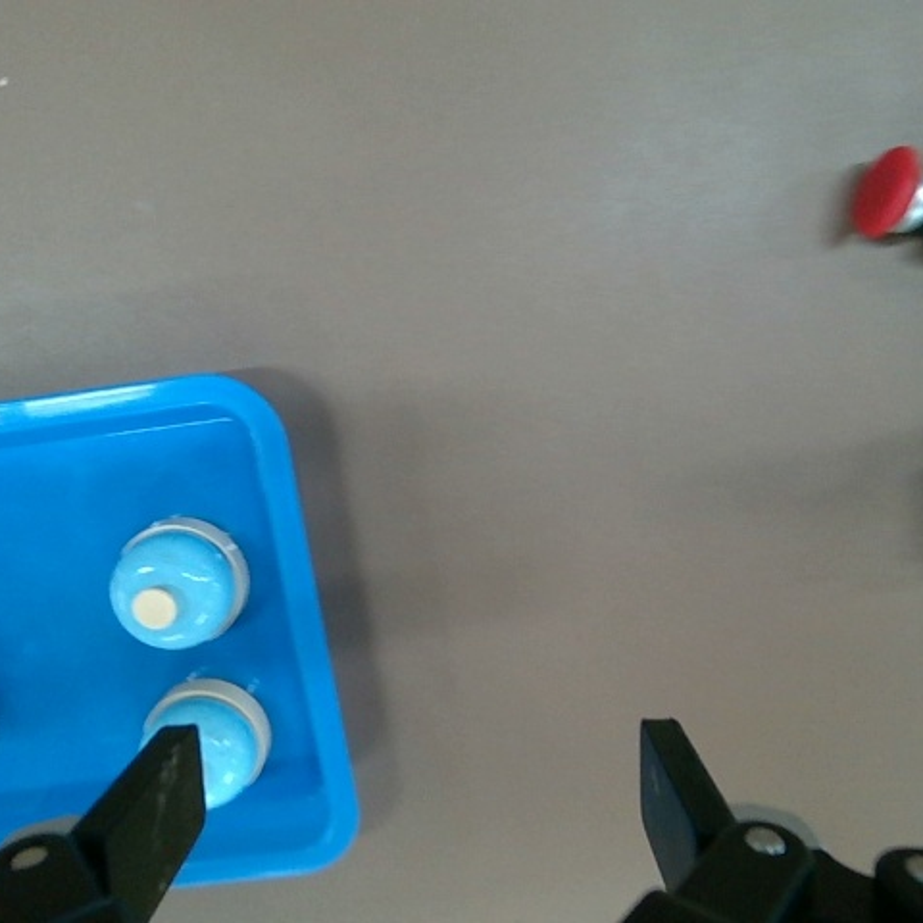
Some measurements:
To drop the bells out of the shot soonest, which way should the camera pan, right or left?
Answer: right
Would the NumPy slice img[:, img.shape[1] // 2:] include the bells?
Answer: no
